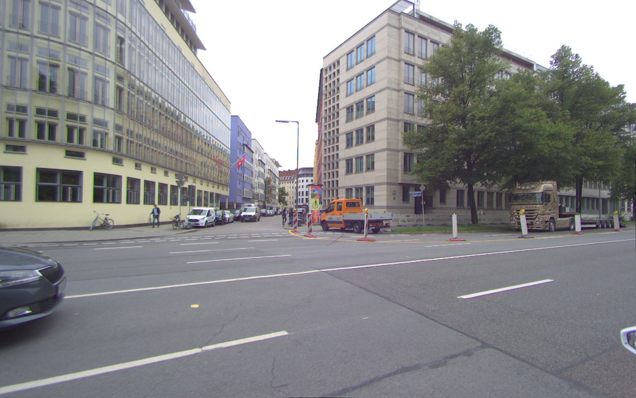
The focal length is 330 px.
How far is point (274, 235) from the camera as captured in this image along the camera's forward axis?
1639cm

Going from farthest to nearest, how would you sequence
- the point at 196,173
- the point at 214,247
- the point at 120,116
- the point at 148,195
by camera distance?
the point at 196,173 > the point at 148,195 > the point at 120,116 > the point at 214,247

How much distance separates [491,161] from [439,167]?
16.8 feet

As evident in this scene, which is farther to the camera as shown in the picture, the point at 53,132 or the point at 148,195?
the point at 148,195

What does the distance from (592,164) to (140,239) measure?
126ft

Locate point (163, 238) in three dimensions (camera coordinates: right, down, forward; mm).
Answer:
(-7236, 1646, 15011)

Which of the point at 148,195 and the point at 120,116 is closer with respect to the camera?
the point at 120,116

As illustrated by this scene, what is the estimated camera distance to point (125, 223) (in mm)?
23978

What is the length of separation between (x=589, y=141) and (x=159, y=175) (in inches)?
1584

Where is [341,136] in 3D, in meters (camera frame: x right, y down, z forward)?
(2.50, -7.58, 39.70)

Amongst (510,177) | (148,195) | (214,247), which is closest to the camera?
(214,247)

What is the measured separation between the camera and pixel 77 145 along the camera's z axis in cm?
2043

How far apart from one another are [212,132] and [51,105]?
2500cm

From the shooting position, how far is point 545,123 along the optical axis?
81.9 ft

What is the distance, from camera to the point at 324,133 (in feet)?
143

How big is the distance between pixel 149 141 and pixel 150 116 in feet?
7.01

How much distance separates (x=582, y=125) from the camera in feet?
109

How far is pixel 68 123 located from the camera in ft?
65.8

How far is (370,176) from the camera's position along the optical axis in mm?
34793

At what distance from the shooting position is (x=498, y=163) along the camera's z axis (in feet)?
88.8

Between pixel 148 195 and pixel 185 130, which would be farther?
pixel 185 130

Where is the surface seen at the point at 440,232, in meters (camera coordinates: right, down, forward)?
(7.60, 1.88, 20.72)

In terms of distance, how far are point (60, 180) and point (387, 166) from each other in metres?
26.3
